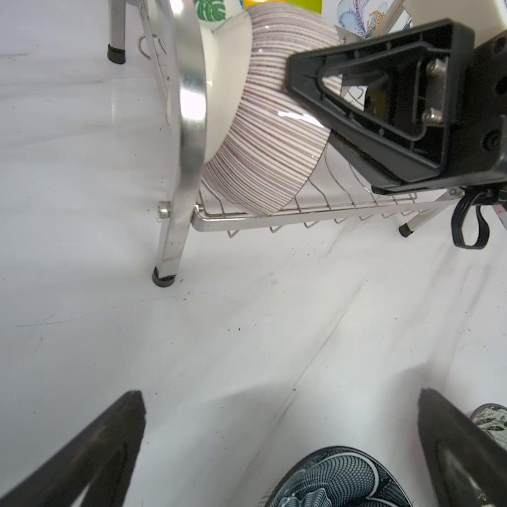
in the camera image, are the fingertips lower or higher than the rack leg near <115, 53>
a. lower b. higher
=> a
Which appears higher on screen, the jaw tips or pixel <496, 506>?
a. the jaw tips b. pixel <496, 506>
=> a
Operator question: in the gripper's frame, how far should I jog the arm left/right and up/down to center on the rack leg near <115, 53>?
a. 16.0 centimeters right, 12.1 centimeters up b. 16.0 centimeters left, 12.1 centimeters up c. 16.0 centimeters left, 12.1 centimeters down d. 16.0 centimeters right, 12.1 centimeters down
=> b
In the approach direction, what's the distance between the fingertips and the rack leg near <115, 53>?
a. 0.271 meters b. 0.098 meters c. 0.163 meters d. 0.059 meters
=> a
